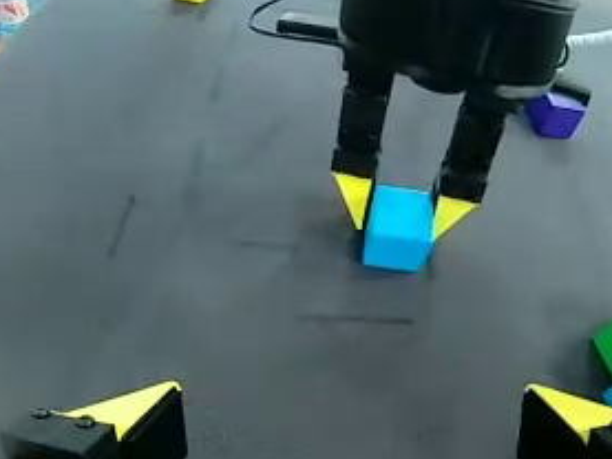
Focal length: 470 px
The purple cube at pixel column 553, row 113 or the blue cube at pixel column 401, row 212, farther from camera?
The purple cube.
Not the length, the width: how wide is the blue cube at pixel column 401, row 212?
3.1 centimeters.
